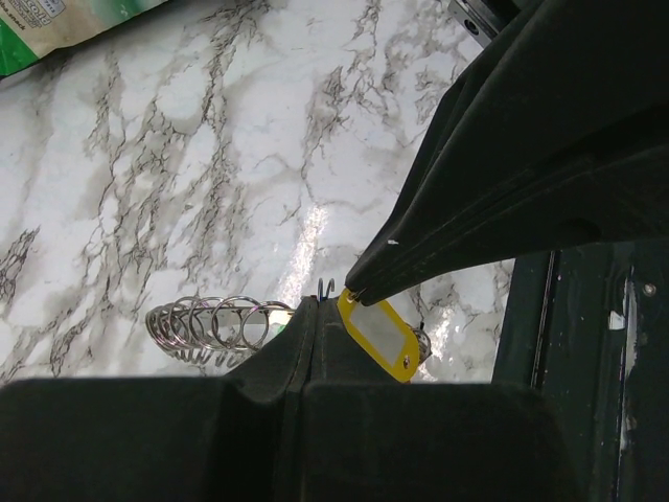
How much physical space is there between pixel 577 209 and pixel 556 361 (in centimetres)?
28.7

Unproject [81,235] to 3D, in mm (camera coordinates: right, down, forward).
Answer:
(-206, -16, 325)

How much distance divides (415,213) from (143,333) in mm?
265

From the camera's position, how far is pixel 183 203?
343 millimetres

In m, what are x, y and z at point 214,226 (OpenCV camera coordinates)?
(-0.101, -0.024, 0.337)

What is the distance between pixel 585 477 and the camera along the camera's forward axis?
289 millimetres

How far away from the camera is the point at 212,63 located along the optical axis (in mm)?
399

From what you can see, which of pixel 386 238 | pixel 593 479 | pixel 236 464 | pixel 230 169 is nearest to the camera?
pixel 236 464

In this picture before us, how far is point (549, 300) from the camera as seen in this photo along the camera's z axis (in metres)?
0.339

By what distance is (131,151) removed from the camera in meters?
0.357

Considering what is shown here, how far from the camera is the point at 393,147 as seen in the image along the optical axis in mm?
378

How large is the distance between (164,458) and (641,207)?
8.0 centimetres

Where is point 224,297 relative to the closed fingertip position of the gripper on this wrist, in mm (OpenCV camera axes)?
(-81, 13, 167)

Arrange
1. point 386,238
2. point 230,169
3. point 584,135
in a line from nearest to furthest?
1. point 584,135
2. point 386,238
3. point 230,169

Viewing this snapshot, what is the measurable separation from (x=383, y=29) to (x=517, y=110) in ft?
1.377

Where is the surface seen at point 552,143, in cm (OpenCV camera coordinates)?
(3.8, -2.0, 7.2)

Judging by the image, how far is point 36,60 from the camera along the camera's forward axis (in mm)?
350

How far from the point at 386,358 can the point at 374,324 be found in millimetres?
14

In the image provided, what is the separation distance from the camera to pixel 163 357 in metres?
0.298

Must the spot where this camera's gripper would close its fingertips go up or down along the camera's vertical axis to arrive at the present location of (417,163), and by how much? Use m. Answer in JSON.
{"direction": "up", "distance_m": 0.051}

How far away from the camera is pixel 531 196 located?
83mm

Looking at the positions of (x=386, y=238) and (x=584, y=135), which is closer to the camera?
(x=584, y=135)

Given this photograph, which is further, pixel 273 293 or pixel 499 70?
pixel 273 293

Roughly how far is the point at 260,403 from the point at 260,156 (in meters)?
0.345

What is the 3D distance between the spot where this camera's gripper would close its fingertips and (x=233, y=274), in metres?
0.190

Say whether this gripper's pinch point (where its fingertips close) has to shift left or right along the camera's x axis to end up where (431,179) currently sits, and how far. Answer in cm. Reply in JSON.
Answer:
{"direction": "right", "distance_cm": 2.9}
